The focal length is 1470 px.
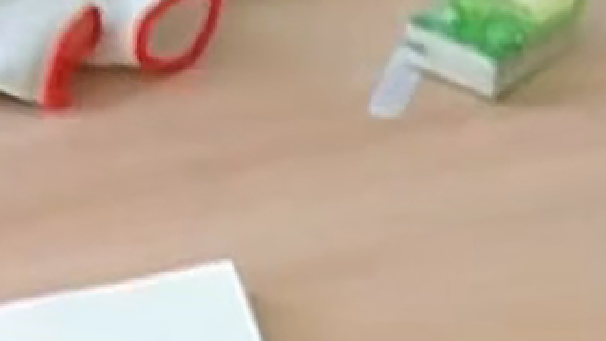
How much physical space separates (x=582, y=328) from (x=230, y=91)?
21.7 cm

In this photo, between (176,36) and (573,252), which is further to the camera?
(176,36)

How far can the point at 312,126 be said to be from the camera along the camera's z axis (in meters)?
0.705

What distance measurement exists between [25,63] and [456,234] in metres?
0.229

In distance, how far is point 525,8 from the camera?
2.360 feet

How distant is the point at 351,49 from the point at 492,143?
0.326ft

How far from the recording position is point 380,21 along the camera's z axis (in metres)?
0.771

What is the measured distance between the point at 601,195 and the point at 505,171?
4.5 cm

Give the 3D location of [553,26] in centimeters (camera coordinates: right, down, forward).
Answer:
(12.0, -6.9, 71.3)

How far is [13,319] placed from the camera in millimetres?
581

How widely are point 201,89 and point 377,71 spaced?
0.088 meters

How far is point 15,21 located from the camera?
2.392 feet

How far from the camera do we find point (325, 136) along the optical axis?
70.0 cm

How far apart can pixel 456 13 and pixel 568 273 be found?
154 mm

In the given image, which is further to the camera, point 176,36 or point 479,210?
point 176,36

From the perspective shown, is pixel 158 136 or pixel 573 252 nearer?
pixel 573 252

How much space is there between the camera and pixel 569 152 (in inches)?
26.79

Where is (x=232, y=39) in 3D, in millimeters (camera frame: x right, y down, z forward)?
(-36, -67, 755)

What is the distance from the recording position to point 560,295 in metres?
0.615

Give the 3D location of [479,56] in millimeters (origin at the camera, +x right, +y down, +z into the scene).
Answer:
(83, -54, 702)

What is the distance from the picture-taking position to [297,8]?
0.782 m
